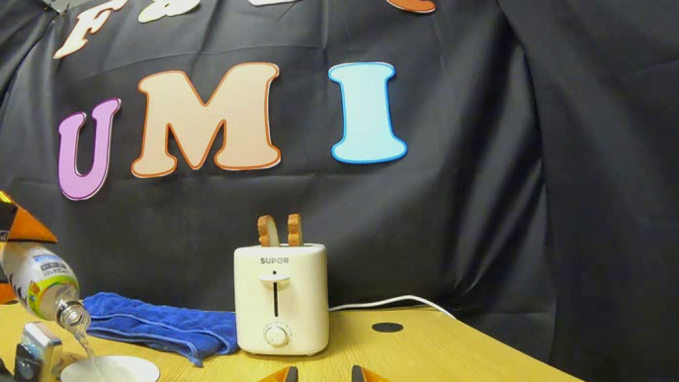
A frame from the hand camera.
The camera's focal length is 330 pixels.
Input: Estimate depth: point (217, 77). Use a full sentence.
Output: The estimated depth of point (217, 77) from the camera is 0.750 metres.
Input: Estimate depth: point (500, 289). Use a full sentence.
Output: The estimated depth of point (500, 289) from the camera is 0.625 metres.
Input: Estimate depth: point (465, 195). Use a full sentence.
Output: The estimated depth of point (465, 195) from the camera is 0.670 metres.
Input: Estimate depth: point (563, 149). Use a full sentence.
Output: The estimated depth of point (563, 149) from the camera is 0.572 metres.
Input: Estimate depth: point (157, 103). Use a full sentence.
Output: The estimated depth of point (157, 103) from the camera is 0.715 metres.
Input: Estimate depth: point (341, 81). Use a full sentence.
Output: The estimated depth of point (341, 81) from the camera is 0.770 metres.
